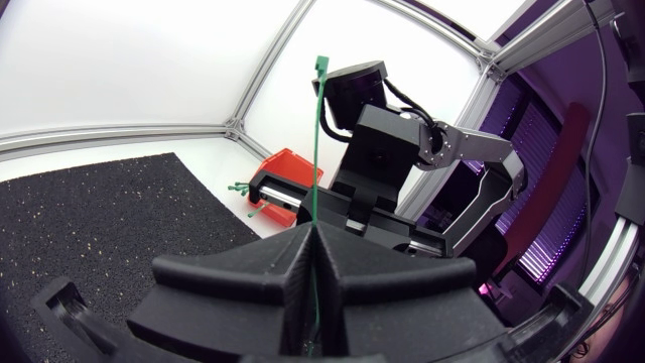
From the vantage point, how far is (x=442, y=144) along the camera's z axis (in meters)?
0.223

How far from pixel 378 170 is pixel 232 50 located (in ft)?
2.295

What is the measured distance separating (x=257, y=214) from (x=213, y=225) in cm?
15.1

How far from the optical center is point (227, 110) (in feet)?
2.715

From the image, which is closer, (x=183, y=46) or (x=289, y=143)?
(x=183, y=46)

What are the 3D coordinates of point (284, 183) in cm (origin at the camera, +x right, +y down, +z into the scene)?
(-2.1, 1.4, 17.2)

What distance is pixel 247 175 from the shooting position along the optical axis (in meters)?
0.692

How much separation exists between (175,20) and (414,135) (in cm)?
59.6

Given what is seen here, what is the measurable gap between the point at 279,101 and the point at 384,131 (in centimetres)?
76.1

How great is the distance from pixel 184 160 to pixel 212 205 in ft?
0.631

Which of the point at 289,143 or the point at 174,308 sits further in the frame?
the point at 289,143

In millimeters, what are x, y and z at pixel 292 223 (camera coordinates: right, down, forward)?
(-51, 149, 566)

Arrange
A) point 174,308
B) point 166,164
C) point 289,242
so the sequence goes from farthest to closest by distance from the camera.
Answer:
point 166,164 > point 289,242 > point 174,308

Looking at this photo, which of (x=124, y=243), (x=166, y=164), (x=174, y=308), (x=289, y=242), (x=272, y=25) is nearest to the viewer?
(x=174, y=308)

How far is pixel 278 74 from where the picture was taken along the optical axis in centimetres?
82.4

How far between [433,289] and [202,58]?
2.384 ft

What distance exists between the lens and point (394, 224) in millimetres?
146

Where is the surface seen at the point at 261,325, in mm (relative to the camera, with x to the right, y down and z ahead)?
(-9, 28, 32)

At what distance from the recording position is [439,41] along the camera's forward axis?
0.625m

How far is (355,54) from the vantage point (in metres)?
0.728

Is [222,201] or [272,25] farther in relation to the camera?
[272,25]

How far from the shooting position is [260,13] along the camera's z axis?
63.3 centimetres

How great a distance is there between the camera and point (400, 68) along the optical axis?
68.7 centimetres
